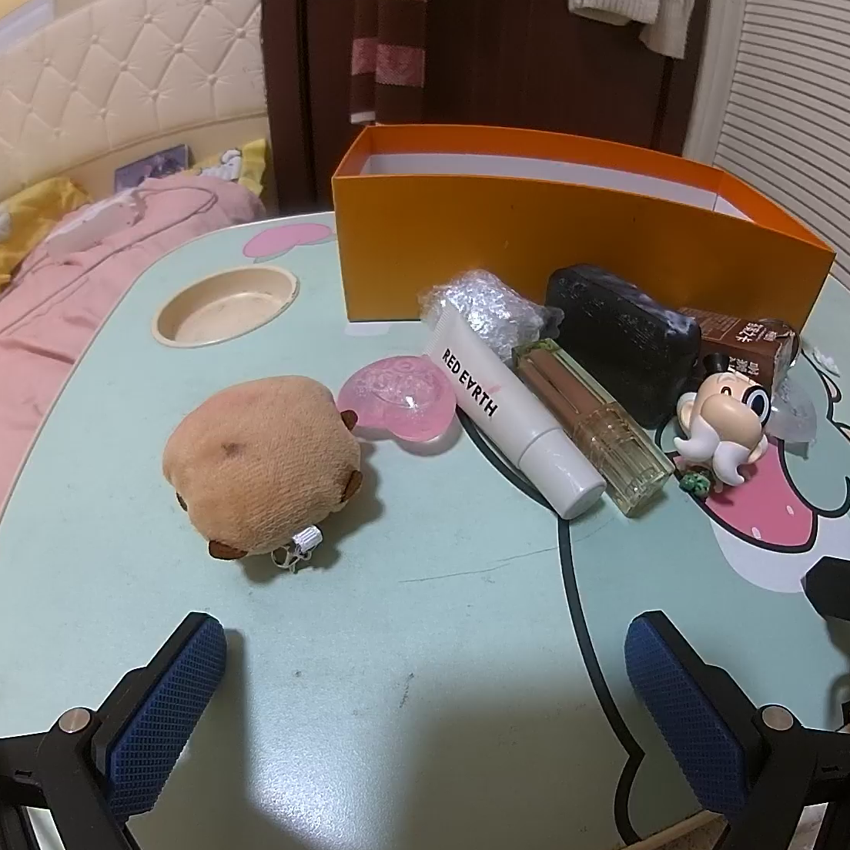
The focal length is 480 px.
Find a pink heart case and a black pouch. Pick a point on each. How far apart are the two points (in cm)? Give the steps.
Pink heart case: at (397, 400), depth ≈ 14.8 cm
Black pouch: at (620, 335), depth ≈ 14.6 cm
Offset in the image plane ≈ 7.9 cm
Depth offset = 14.8 − 14.6 = 0.2 cm
Straight-line distance = √(offset in the image plane² + depth offset²) = √(7.9² + 0.2²) = 7.9 cm
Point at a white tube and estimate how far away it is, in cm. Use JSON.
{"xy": [505, 412], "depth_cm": 13.9}
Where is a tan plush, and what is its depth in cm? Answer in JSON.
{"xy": [266, 466], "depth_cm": 11.2}
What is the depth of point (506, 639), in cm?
11.3
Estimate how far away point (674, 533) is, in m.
0.132
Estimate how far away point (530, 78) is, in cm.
60.5
